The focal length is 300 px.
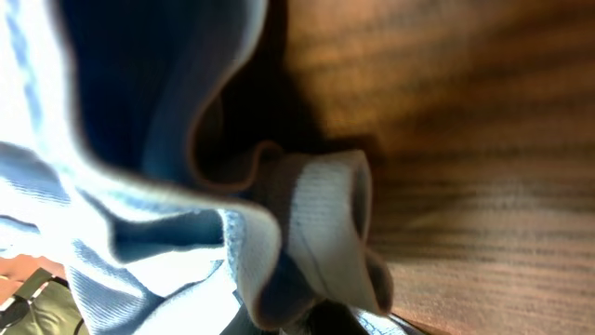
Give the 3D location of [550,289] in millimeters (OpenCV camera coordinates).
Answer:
(52, 25, 60)

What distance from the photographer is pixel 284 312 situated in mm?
66

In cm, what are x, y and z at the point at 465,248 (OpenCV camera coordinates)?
(3.6, 1.7, 6.2)

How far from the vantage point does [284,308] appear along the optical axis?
68mm

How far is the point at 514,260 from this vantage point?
0.059 m

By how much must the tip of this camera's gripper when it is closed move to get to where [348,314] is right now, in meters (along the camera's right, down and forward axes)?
(0.011, -0.005, -0.034)

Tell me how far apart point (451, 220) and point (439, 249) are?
1.1 cm

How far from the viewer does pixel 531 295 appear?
0.064m

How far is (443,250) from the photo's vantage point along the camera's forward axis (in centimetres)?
6.6

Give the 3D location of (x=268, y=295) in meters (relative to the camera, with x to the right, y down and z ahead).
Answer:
(-0.006, 0.029, 0.067)

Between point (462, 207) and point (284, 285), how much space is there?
4.4 centimetres

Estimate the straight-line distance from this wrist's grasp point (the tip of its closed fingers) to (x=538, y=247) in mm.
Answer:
63

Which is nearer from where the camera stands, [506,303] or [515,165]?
[515,165]

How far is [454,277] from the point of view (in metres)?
0.071

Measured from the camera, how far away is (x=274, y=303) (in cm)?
6.6

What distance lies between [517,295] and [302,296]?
48 millimetres

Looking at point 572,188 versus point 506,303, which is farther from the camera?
point 506,303

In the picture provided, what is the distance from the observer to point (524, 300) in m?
0.066

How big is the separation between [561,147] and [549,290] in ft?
0.121

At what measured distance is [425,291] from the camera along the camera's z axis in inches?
3.15

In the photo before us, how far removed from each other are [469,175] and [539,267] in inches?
1.03

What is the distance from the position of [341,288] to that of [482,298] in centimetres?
3.4
